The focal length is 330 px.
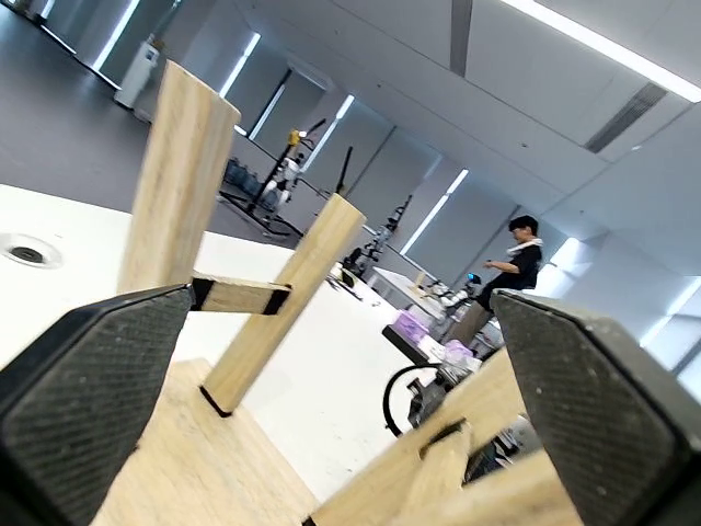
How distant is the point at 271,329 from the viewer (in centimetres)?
30.9

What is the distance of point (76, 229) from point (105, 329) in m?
0.475

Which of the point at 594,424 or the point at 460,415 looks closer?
the point at 594,424

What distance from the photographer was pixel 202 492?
0.233 metres

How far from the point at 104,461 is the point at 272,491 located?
0.841 feet

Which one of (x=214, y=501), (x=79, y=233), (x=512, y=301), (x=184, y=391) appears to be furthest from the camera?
(x=79, y=233)

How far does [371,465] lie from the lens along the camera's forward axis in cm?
26.0

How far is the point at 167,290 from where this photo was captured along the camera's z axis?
8.5 centimetres

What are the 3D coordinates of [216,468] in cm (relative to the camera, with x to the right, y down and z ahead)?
(-10.6, 14.7, 25.9)

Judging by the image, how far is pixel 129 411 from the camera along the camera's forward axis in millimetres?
71

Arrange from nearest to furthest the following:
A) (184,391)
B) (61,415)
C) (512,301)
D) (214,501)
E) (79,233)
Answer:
(61,415)
(512,301)
(214,501)
(184,391)
(79,233)

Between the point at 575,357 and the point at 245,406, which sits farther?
the point at 245,406

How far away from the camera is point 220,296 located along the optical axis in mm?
235

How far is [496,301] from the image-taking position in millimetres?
96

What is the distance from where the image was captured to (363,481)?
257mm

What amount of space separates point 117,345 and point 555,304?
91mm

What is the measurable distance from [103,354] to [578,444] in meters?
0.089

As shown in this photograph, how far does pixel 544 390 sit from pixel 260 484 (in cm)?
27.4

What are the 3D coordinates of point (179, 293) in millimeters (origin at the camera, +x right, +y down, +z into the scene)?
(-47, 4, 90)

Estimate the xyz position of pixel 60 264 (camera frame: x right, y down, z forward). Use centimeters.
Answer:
(-30.8, -1.6, 35.0)

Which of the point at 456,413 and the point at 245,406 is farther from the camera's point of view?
the point at 245,406

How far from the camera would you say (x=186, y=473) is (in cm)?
23.7
